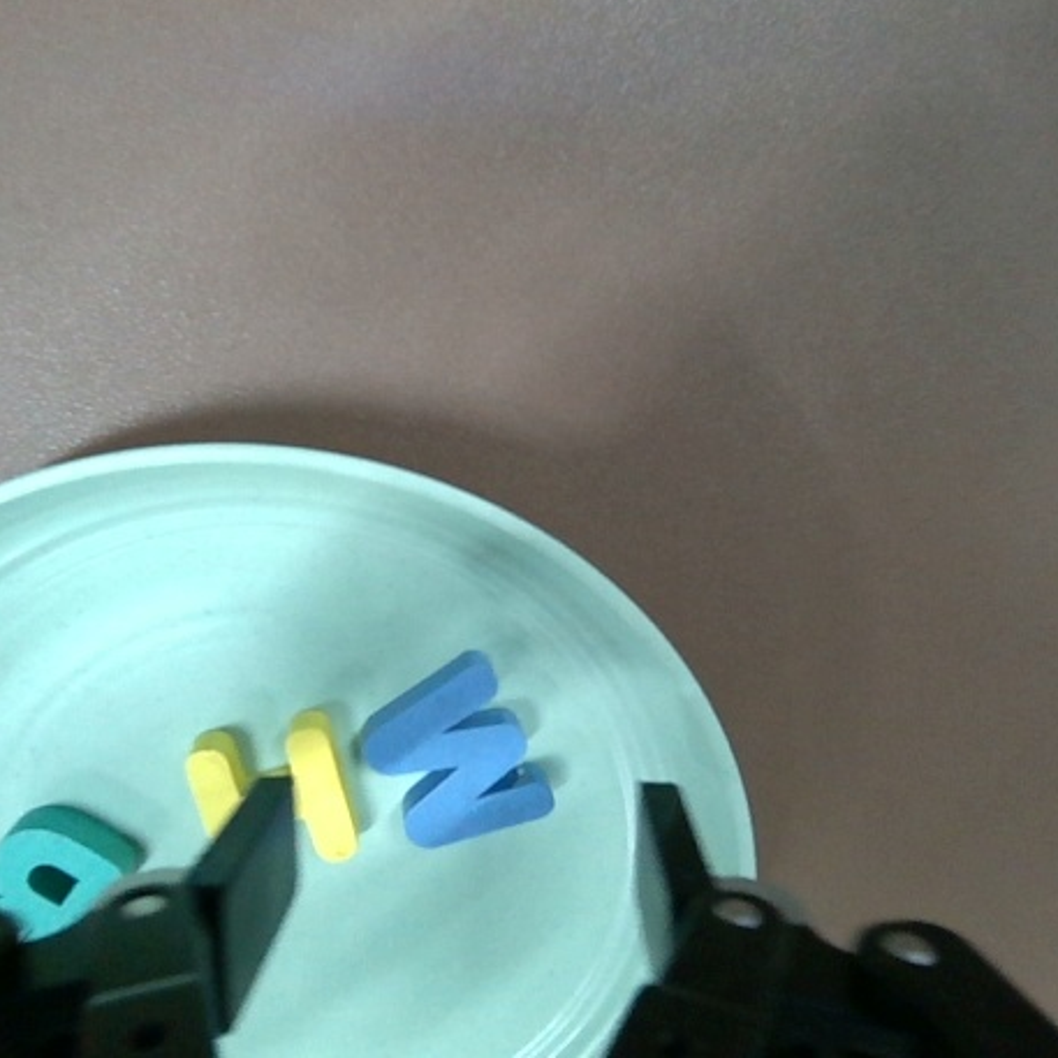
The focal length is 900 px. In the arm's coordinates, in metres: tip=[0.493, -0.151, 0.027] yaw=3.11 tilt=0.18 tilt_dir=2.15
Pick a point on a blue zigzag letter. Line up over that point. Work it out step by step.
Blue zigzag letter: at (478, 790)
Spot straight below the gripper: (462, 780)
Error right in the image ≈ 0.003 m
Error up in the image ≈ -0.003 m
Image right, in the arm's axes = (cos(yaw), sin(yaw)) = (cos(3.11), sin(3.11)) = (-1.000, 0.032)
Image up, in the arm's axes = (-sin(yaw), cos(yaw)) = (-0.032, -1.000)
Move = error right · image right + error up · image up = 0.003 · (-1.000, 0.032) + (-0.003) · (-0.032, -1.000) = (-0.003, 0.003) m
Goal = tip + move = (0.493, -0.151) + (-0.003, 0.003) = (0.490, -0.148) m
Length of the move = √((-0.003)² + 0.003²) = 0.004 m
Lined up before moving (within 0.02 m)? 0.004 < 0.02, so yes
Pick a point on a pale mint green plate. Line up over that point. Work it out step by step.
Pale mint green plate: at (40, 647)
Spot straight below the gripper: (462, 780)
Error right in the image ≈ -0.083 m
Error up in the image ≈ 0.032 m
Image right, in the arm's axes = (cos(yaw), sin(yaw)) = (cos(3.11), sin(3.11)) = (-1.000, 0.032)
Image up, in the arm's axes = (-sin(yaw), cos(yaw)) = (-0.032, -1.000)
Move = error right · image right + error up · image up = -0.083 · (-1.000, 0.032) + 0.032 · (-0.032, -1.000) = (0.082, -0.035) m
Goal = tip + move = (0.493, -0.151) + (0.082, -0.035) = (0.575, -0.186) m
Length of the move = √(0.082² + (-0.035)²) = 0.089 m
Lined up before moving (within 0.02 m)? 0.089 ≥ 0.02, so no
